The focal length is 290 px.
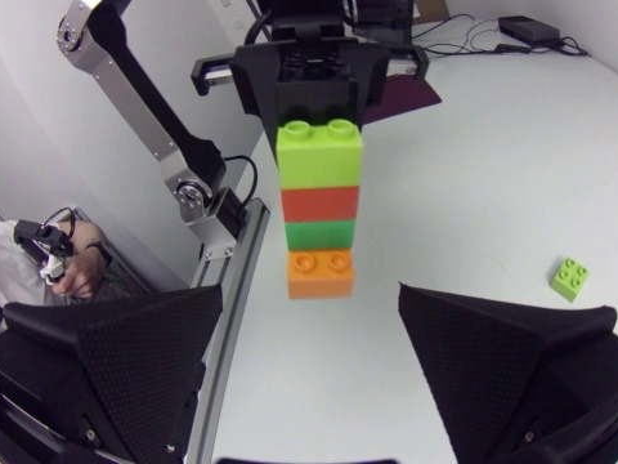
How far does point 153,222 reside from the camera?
1280 mm

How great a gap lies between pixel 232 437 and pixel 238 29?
109.79 inches

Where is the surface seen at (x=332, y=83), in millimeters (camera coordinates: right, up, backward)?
(9, 55, -98)

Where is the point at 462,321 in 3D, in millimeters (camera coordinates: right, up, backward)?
(39, -23, -65)

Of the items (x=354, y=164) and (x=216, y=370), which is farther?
(x=216, y=370)

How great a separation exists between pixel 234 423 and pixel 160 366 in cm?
26.9

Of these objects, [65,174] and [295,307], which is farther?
[65,174]

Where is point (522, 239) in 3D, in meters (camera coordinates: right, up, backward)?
(0.234, -0.011, -0.261)

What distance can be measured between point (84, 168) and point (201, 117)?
0.887m

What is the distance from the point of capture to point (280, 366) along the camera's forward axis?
296 mm

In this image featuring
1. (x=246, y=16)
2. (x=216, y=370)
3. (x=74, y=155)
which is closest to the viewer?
(x=216, y=370)

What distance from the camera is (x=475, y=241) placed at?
0.291 m

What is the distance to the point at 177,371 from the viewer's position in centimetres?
7.4

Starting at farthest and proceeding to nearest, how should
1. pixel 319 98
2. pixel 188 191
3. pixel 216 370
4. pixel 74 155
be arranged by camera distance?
pixel 74 155, pixel 188 191, pixel 216 370, pixel 319 98

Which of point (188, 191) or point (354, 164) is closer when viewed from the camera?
point (354, 164)

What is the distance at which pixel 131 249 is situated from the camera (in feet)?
4.061

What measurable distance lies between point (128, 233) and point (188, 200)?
1.048 metres

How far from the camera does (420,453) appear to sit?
18.0 cm

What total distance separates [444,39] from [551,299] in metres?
0.962

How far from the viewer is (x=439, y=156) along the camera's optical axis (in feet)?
1.337

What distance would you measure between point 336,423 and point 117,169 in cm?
131.9

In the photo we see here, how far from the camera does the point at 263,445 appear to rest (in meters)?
0.237

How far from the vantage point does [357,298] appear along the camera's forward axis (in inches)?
12.41
